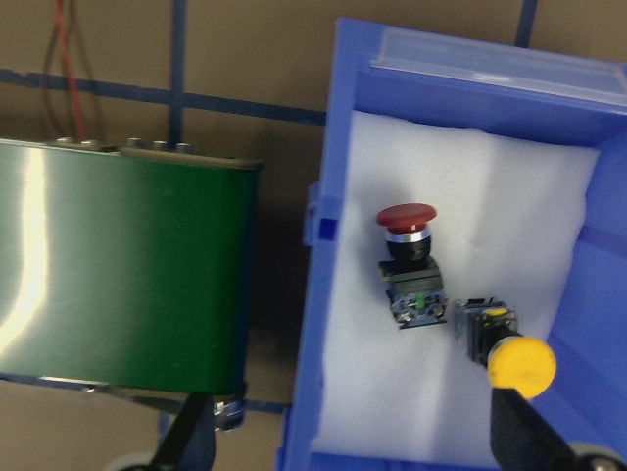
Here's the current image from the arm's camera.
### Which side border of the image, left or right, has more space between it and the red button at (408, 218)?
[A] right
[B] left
B

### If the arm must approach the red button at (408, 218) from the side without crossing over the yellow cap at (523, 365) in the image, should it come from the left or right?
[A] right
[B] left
B

